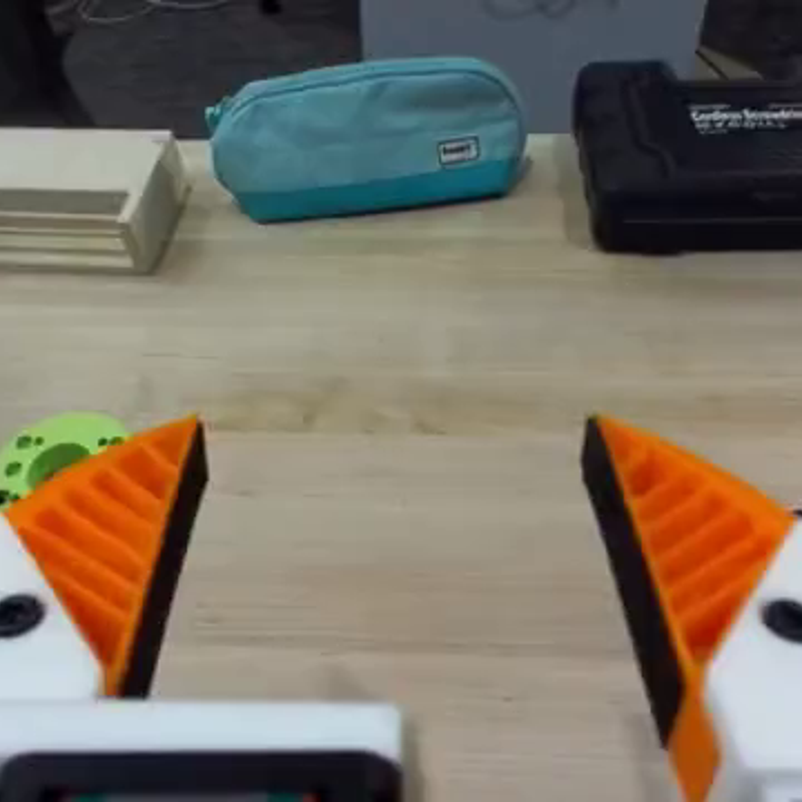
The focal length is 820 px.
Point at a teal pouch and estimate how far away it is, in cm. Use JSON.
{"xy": [377, 134], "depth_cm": 60.1}
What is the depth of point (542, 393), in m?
0.514
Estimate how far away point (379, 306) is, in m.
0.571
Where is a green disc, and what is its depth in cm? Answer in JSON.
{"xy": [59, 442], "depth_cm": 48.7}
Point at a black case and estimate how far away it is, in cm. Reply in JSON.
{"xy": [783, 159], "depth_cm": 55.0}
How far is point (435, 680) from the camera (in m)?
0.405
